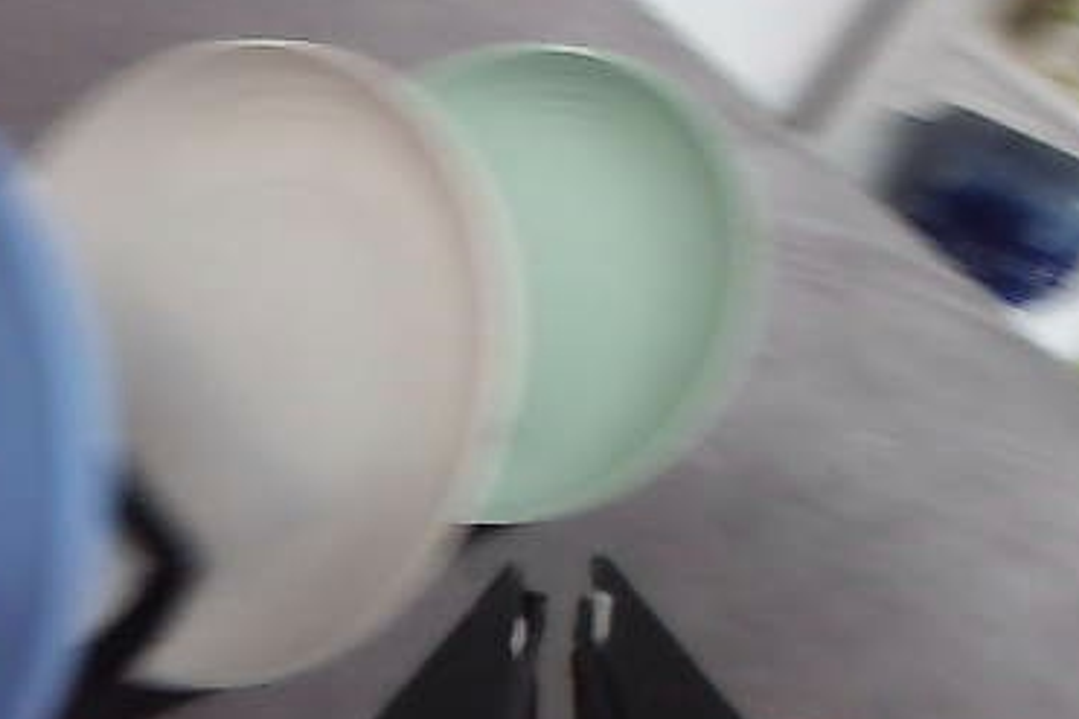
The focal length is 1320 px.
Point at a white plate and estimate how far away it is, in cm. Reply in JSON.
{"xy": [269, 208], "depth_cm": 43.8}
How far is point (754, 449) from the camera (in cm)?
71.0
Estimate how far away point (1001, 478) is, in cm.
80.4
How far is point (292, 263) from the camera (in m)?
0.435
